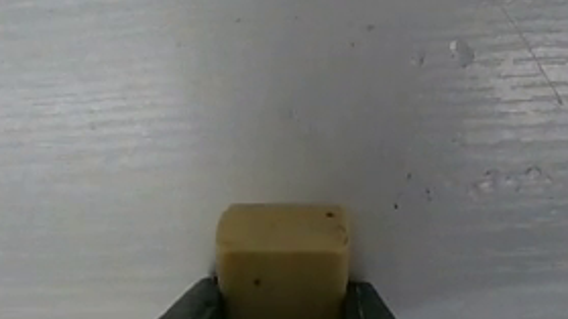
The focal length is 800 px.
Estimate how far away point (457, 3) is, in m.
0.115
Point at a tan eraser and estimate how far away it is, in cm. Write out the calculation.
Pixel: (281, 261)
Edge pixels: (222, 298), (345, 298)
Span in pixels = 345 - 222 = 123 px
True span ≈ 2.0 cm
Distance = focal length * true span / span in pixels = 800 * 2.0 / 123 = 13.0 cm
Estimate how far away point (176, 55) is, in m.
0.122
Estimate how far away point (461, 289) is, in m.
0.145
